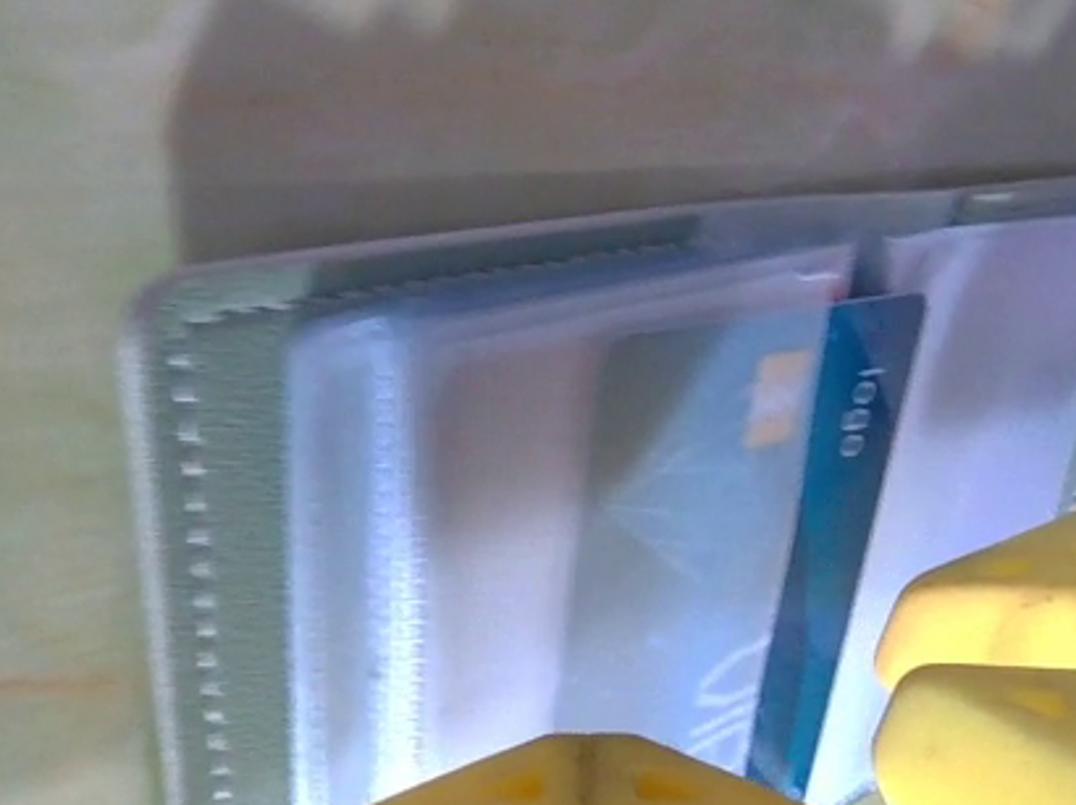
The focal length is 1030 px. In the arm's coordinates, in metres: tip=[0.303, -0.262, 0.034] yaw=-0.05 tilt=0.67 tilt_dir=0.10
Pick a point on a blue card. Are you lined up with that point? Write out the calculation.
Blue card: pixel (851, 457)
Spot straight below the gripper: (517, 662)
Gap right in the image ≈ 0.051 m
Gap up in the image ≈ 0.008 m
Image right, in the arm's axes = (cos(yaw), sin(yaw)) = (cos(-0.05), sin(-0.05)) = (0.999, -0.050)
Image up, in the arm's axes = (-sin(yaw), cos(yaw)) = (0.050, 0.999)
Move = gap right * image right + gap up * image up = 0.051 * (0.999, -0.050) + 0.008 * (0.050, 0.999) = (0.051, 0.005) m
Goal = tip + move = (0.303, -0.262) + (0.051, 0.005) = (0.354, -0.257) m
Distance to move = sqrt(0.051^2 + 0.005^2) = 0.051 m
Lined up (within 0.02 m)? 0.051 >= 0.02, so no
